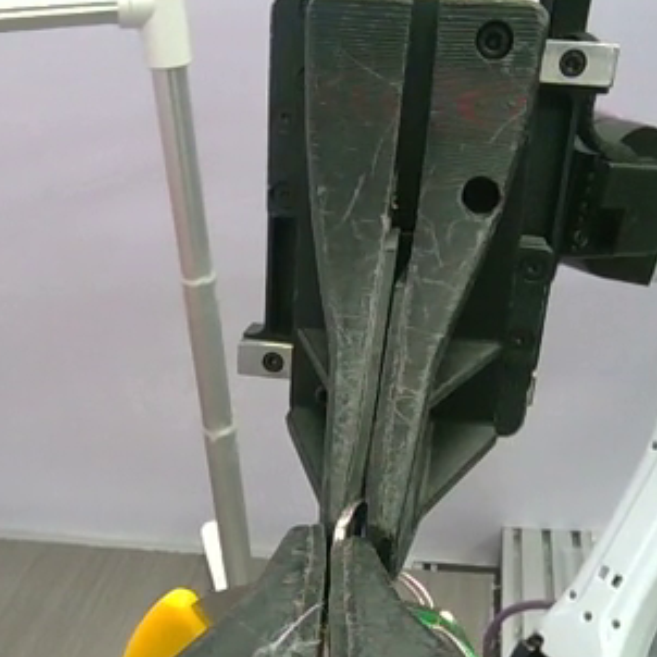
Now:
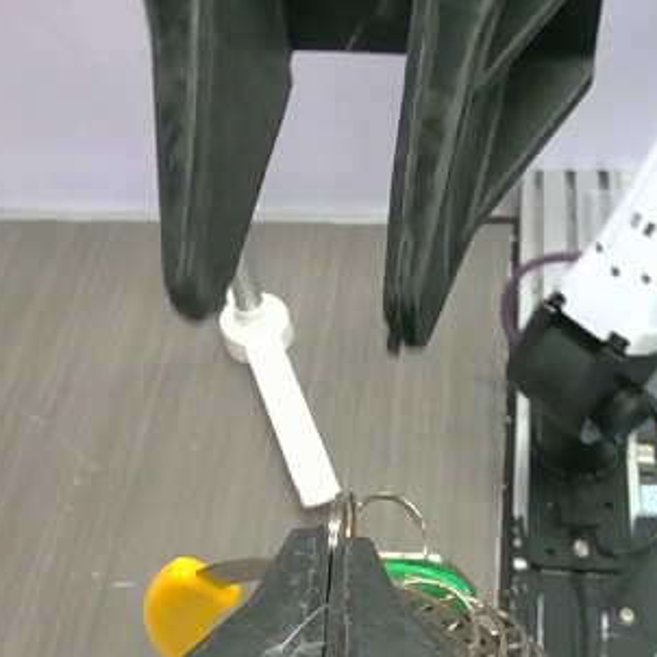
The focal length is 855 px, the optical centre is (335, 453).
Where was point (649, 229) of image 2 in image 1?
[616, 580]
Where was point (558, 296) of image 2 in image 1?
[536, 637]
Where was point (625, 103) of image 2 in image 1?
[591, 475]
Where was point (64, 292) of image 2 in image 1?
[71, 610]
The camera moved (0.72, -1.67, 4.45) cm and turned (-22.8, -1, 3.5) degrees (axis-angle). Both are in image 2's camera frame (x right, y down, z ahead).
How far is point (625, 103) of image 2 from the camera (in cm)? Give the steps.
In image 1: (591, 475)
Lens distortion: small
With the camera's turn undone = (591, 475) rotated by (22.8, 1, -3.5) degrees = (618, 100)
Disparity in x = 618 - 625 = -7 px, too small to triangulate
Depth by eye ≈ 72.7 cm
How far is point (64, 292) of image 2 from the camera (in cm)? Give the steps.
In image 1: (71, 610)
Lens distortion: small
With the camera's turn undone = (71, 610) rotated by (22.8, 1, -3.5) degrees = (86, 281)
Disparity in x = 86 - 64 = 22 px
Pixels from centre = 86 - 335 = -249 px
Depth = (focal length · move right - pixels from centre · move ahead) / disparity = (855 · 0.72 - (-249) · 4.45) / 22 = (615.6 - (-1108.05)) / 22 = 1723.65 / 22 = 78.3 cm
